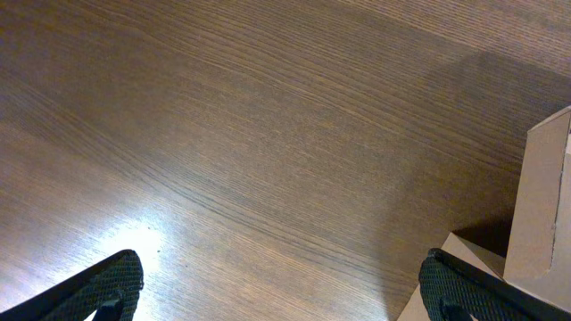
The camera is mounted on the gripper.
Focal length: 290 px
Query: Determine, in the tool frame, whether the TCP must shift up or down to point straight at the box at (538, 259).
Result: down
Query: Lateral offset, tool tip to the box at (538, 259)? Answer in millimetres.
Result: 165 millimetres to the right
